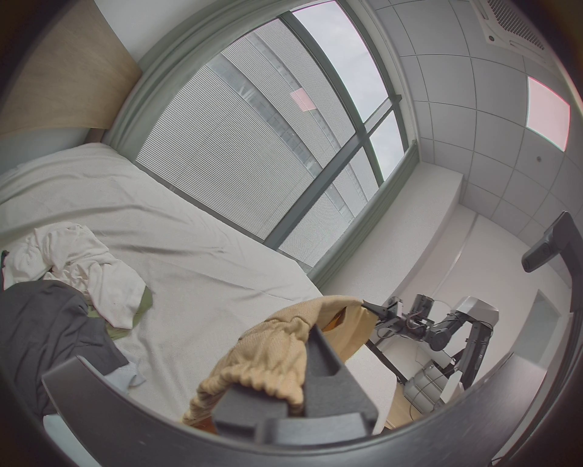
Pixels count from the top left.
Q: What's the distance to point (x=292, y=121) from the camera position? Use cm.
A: 115.7 cm.
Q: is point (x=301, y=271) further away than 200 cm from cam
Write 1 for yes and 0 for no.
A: 0
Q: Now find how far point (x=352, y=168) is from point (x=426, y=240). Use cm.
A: Looks like 132.0 cm.
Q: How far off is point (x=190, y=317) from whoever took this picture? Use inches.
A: I'd say 13.0 in.
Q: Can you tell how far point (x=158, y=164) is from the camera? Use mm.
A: About 824 mm.
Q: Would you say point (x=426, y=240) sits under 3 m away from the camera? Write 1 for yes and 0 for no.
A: 1
